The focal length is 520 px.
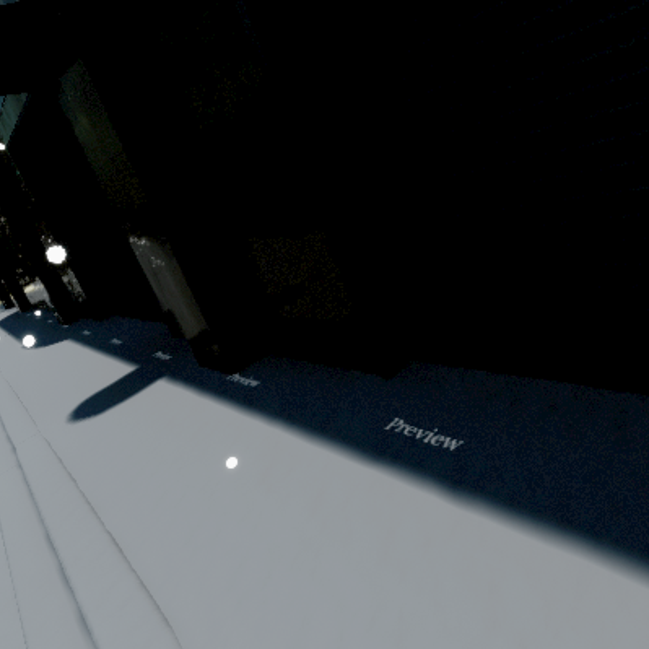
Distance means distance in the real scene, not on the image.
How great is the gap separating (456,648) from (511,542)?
23.0 inches

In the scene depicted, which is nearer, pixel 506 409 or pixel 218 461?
pixel 506 409

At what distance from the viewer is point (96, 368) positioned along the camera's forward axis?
8.50m

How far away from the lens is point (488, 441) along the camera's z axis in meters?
3.36

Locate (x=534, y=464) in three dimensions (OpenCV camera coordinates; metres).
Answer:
(1.15, 0.77, 3.06)

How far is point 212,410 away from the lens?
5.26 metres

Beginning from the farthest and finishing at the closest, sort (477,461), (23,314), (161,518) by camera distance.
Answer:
(23,314), (161,518), (477,461)

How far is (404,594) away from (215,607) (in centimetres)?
107

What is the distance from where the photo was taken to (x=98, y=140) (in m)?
5.44

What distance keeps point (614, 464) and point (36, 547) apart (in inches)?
176

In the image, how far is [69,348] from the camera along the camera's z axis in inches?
426

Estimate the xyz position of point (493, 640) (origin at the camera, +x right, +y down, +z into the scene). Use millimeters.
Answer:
(677, 1280, 2277)

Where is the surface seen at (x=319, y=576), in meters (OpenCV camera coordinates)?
(-0.04, 1.33, 2.86)

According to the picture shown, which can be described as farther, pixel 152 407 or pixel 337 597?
pixel 152 407

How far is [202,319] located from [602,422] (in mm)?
3997

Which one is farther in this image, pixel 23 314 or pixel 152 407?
pixel 23 314

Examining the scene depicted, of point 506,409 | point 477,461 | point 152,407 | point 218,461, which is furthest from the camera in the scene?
point 152,407

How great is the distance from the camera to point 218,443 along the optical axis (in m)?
4.61

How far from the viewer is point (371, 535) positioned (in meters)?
3.01

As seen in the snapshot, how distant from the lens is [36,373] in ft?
32.3

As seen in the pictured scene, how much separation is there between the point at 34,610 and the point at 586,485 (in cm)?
374

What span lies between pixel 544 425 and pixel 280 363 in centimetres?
303

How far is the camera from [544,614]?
2280 mm
